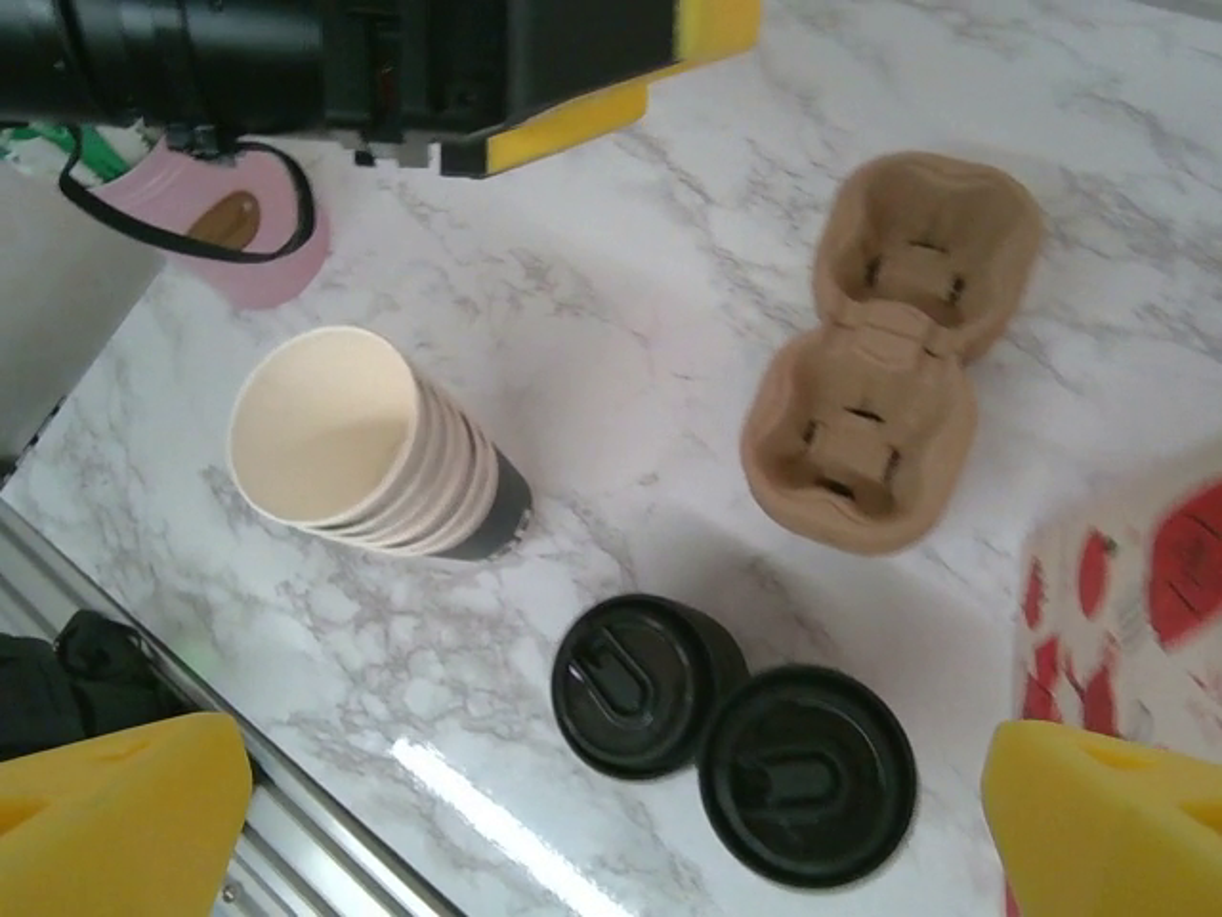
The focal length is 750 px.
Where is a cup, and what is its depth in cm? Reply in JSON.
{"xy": [350, 449], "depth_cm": 32.3}
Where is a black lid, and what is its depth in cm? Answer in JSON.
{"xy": [808, 768], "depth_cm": 29.8}
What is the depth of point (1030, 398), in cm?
43.3
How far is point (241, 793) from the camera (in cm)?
9.4
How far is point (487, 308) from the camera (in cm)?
53.8
